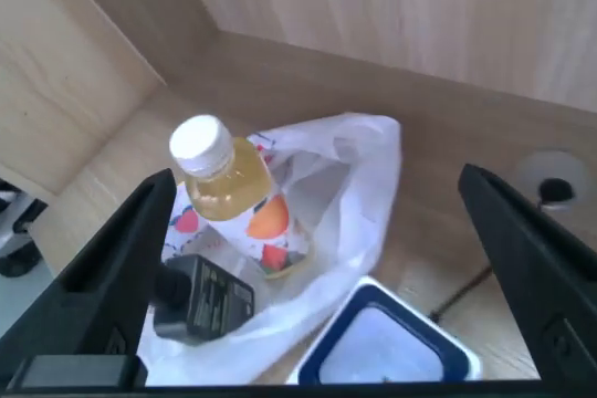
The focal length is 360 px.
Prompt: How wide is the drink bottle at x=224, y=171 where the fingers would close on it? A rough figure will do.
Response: 6 cm

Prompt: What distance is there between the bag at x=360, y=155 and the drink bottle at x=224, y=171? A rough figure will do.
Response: 15 cm

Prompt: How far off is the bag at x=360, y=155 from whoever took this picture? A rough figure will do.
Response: 35 cm

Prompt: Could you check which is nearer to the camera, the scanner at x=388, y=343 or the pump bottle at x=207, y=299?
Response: the scanner

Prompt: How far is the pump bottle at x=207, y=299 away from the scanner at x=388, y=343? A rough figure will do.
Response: 14 cm

